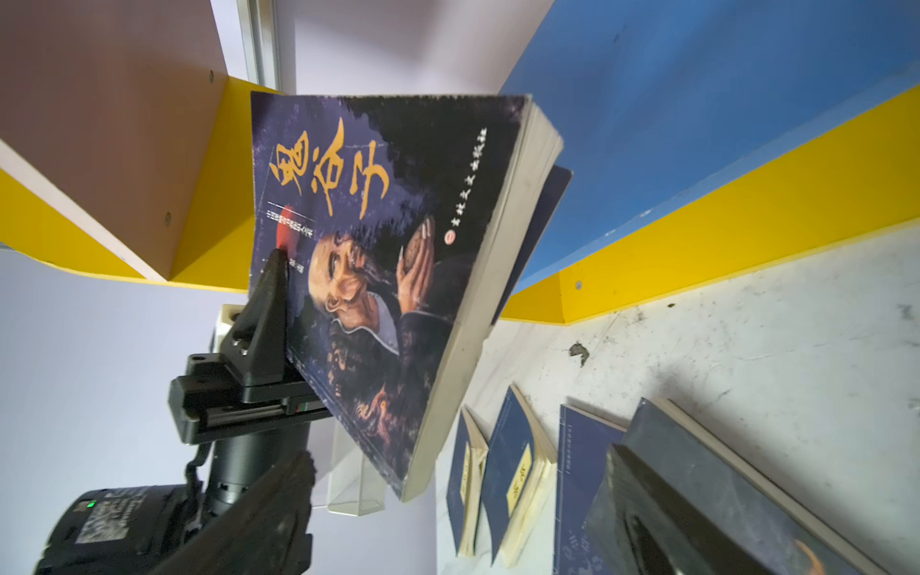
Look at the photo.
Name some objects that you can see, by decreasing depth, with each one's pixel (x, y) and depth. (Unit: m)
1. dark blue book: [465, 481]; 0.557 m
2. dark blue book: [521, 460]; 0.431 m
3. dark blue book: [585, 438]; 0.343 m

